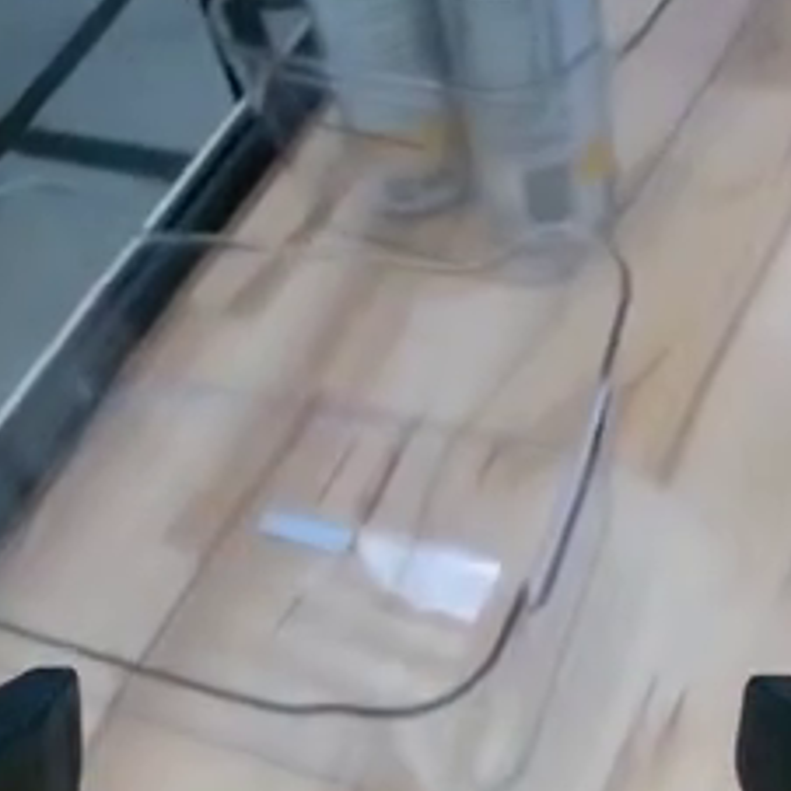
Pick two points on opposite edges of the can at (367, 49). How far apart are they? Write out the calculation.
True span ≈ 4.7 cm
Opposite edges: (324, 57), (438, 38)
Apparent span = √((438 − 324)² + (57 − 38)²) = 116 px
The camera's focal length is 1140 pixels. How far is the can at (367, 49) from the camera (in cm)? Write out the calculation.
Depth = focal length × true span ÷ apparent span = 1140 × 4.7 ÷ 116 = 46.2 cm
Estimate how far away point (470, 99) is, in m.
0.434
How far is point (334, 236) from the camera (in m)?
0.528
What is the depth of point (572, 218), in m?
0.467
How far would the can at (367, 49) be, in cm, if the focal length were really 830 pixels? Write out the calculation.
Depth = focal length × true span ÷ apparent span = 830 × 4.7 ÷ 116 = 33.6 cm
